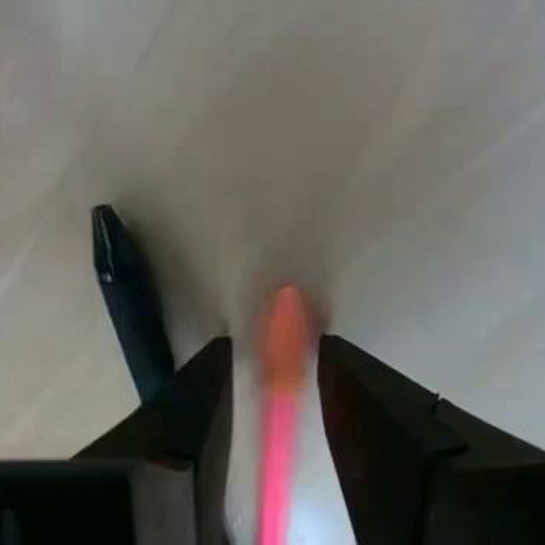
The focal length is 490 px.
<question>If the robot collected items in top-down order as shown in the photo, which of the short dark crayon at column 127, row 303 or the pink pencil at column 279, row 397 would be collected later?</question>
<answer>the pink pencil</answer>
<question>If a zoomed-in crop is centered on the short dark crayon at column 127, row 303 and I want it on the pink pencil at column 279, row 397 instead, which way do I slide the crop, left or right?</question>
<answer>right</answer>
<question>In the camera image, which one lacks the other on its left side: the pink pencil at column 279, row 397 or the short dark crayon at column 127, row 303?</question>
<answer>the short dark crayon</answer>
